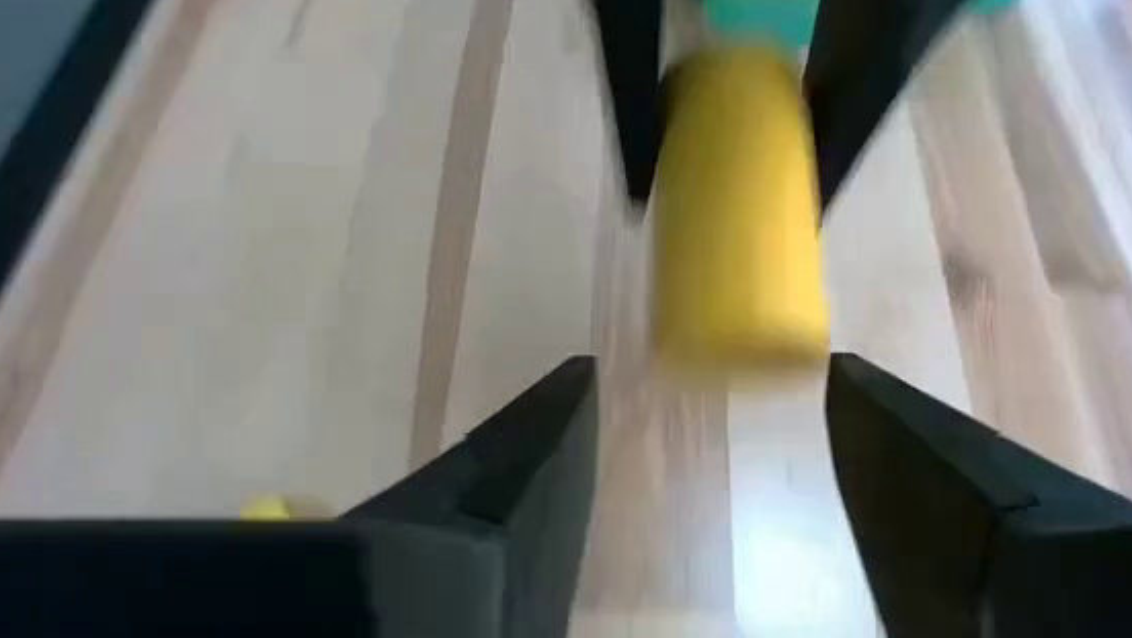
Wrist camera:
> width of the yellow block at pixel (741, 310) in cm? No need to be exact.
3 centimeters.
> Depth estimate for the yellow block at pixel (741, 310), please. I need it in cm. No need to be exact.
10 centimeters.
